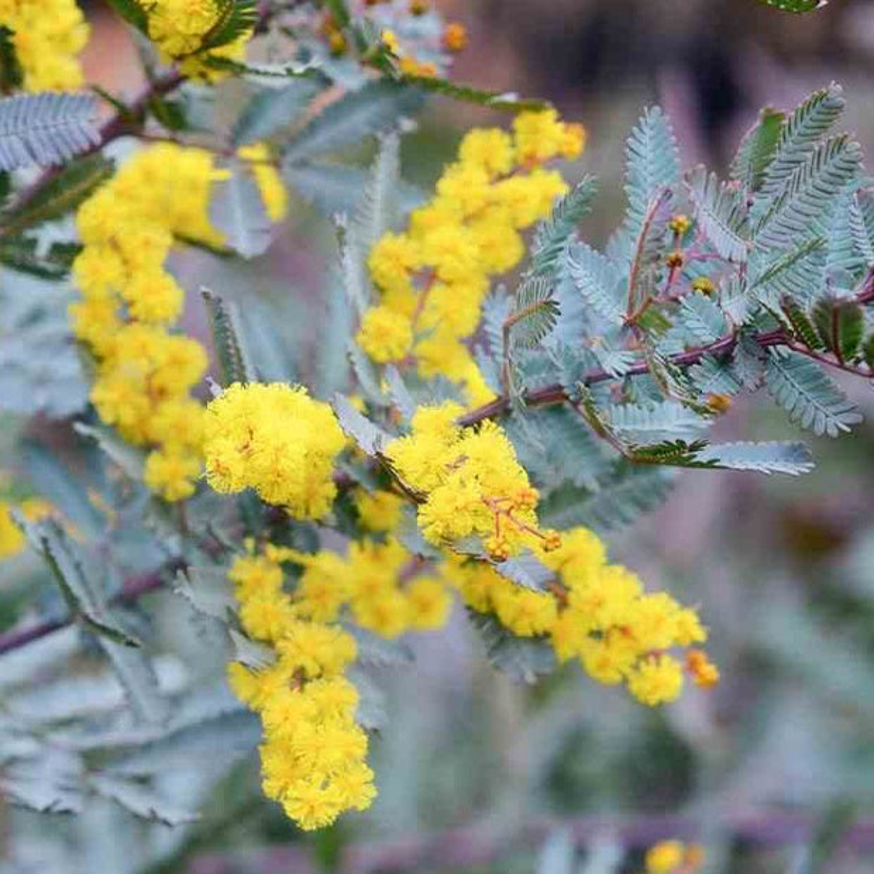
> Planning a pinch grasp: is the fluffy flower ball at pixel x=274, y=446 narrower than the 4 centimetres finger gap?
Yes.
> Compute the real length of the green leaf at pixel x=646, y=178. Round it. Write numbers in words.
Two centimetres.
> Give the depth of the fern-like frond at pixel x=809, y=195 relative to the camera. Round it. Write numbers in words.
Twenty-four centimetres.
